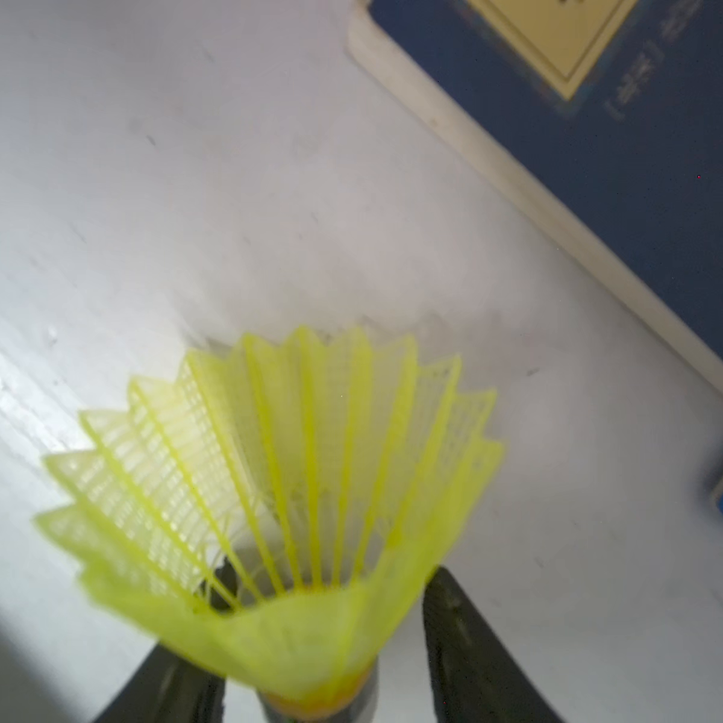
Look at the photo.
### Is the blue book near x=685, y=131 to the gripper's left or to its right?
right

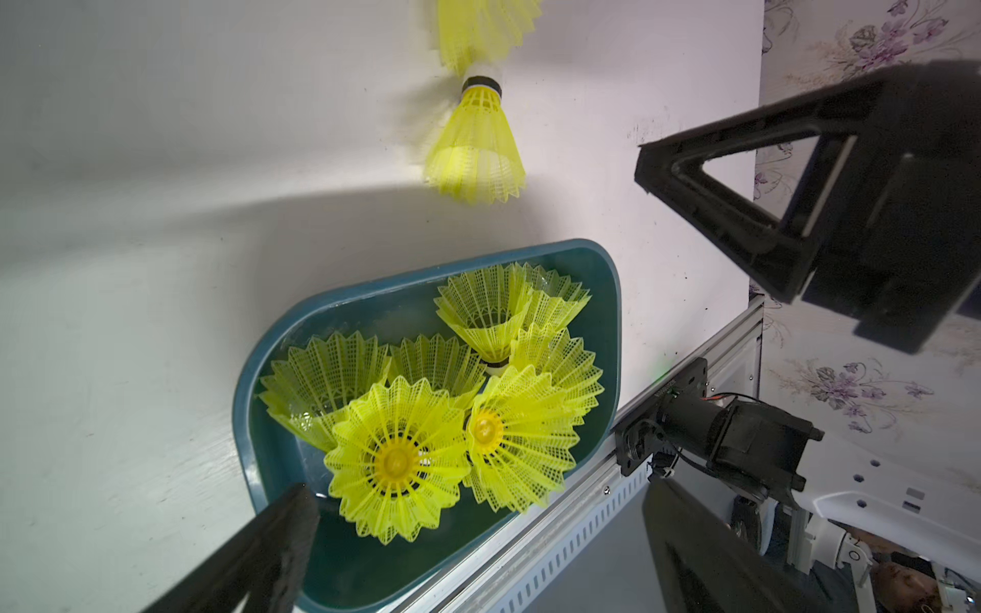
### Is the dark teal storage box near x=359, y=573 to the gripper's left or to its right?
left

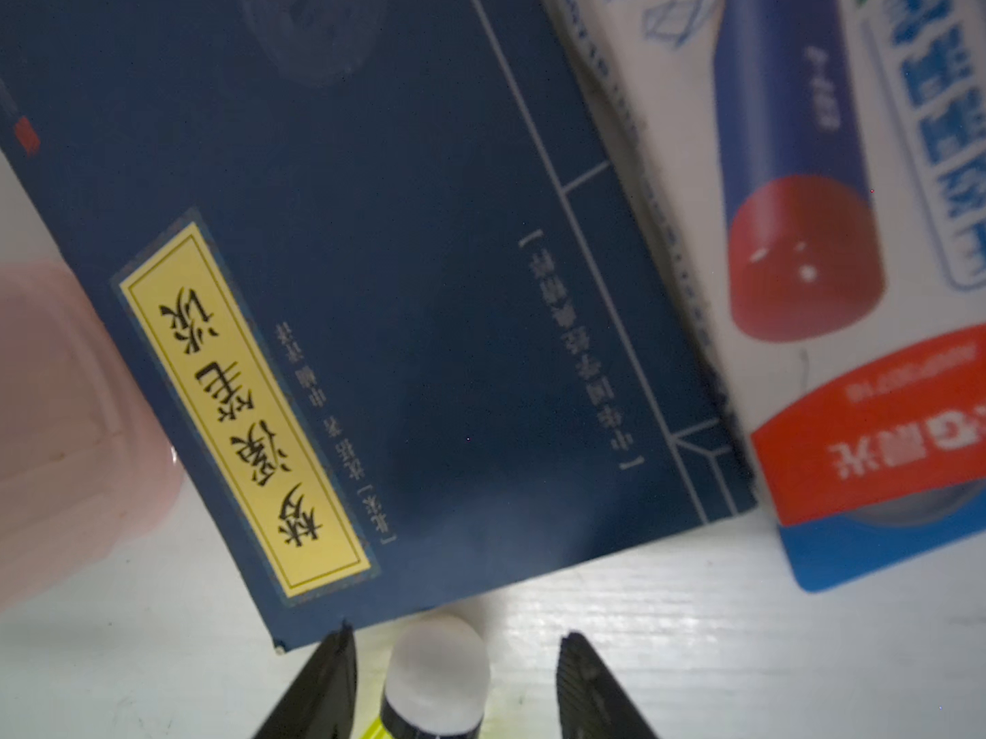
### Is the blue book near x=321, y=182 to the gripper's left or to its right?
left

